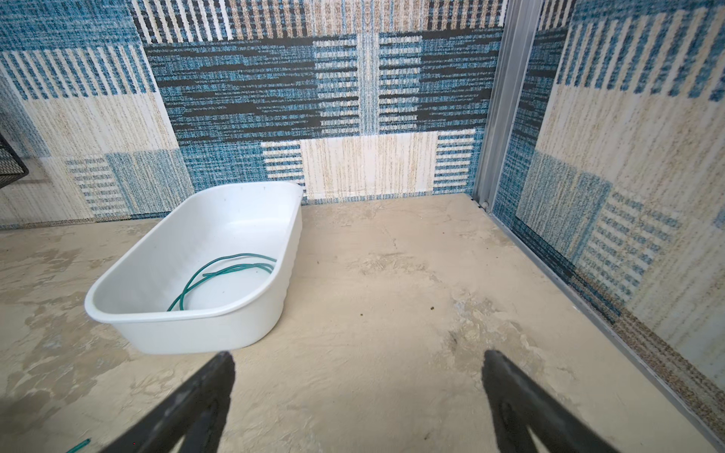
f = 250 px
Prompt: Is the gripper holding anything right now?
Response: No, there is nothing between its fingers.

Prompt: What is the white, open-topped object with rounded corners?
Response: A plastic tub

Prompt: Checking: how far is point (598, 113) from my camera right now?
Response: Approximately 29.2cm.

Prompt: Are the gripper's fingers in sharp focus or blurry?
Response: The gripper's fingers look blurry.

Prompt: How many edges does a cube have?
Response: A cube has twelve edges.

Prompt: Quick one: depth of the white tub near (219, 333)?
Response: 21.4cm from the camera.

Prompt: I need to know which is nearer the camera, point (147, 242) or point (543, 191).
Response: Looks like point (147, 242).

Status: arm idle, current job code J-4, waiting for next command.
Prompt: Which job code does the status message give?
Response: J-4

